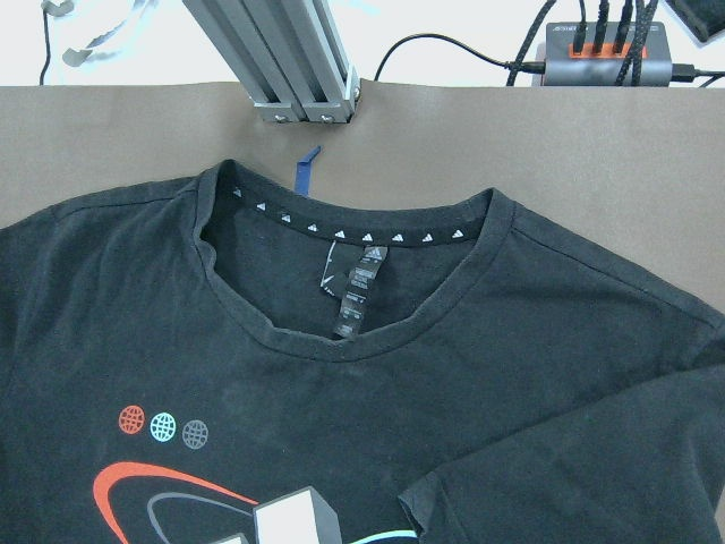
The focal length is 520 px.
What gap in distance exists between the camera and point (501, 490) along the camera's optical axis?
29.0cm

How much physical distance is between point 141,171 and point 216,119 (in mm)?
68

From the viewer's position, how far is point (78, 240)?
1.213 feet

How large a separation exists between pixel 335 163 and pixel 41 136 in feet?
0.784

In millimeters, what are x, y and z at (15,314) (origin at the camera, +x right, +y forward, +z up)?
(-249, 373, -32)

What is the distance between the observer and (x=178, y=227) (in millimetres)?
359

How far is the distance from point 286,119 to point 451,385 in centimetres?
20.6

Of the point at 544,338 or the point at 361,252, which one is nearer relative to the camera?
the point at 544,338

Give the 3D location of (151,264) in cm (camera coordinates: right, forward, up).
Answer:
(-14.6, 36.0, 0.4)

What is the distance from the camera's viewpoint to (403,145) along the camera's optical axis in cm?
34.8

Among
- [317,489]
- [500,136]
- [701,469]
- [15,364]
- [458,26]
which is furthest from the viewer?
[458,26]

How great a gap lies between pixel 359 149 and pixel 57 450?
0.928ft

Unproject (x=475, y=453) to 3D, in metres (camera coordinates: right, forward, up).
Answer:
(0.063, 0.297, -0.104)

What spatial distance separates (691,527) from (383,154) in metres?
0.269

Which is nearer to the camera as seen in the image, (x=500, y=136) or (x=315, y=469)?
(x=315, y=469)

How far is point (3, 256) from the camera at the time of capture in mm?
383

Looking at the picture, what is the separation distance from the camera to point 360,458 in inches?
12.22

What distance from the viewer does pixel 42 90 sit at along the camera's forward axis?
0.413 metres

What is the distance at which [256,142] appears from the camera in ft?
1.202

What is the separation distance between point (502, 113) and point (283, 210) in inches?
6.18

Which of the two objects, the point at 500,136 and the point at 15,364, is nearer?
the point at 500,136

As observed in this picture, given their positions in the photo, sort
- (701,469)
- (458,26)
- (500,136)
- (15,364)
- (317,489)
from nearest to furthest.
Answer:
(701,469) < (317,489) < (500,136) < (15,364) < (458,26)

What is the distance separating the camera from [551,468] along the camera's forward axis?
0.285m
